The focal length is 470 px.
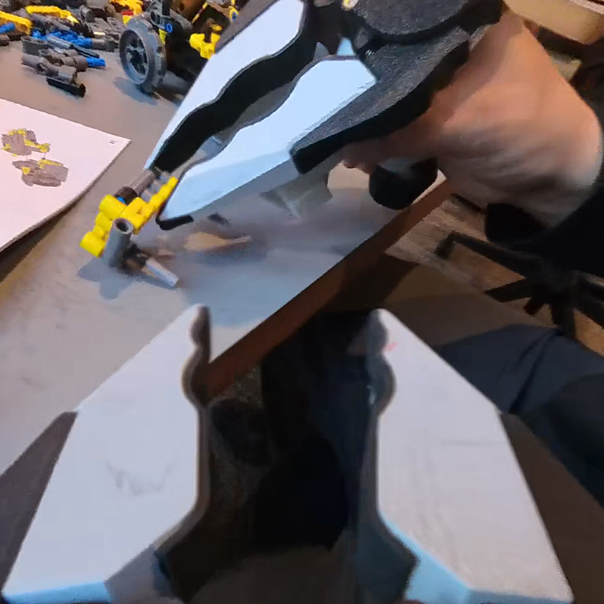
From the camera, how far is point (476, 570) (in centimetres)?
6.1

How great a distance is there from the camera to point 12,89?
0.958ft

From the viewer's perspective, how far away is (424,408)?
0.09m

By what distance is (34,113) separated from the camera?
277 mm

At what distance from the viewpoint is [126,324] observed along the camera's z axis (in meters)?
0.19

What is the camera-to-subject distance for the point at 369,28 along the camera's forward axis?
0.626 feet

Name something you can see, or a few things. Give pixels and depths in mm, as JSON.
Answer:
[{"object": "grey table", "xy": [21, 360], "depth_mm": 162}, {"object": "assembly", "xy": [124, 220], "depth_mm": 187}, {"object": "half-built yellow vehicle", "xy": [179, 19], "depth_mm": 333}]

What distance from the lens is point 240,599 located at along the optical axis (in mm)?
242

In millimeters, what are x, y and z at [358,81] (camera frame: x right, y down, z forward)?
(20, -79, 187)

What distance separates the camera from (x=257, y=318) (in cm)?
20.8
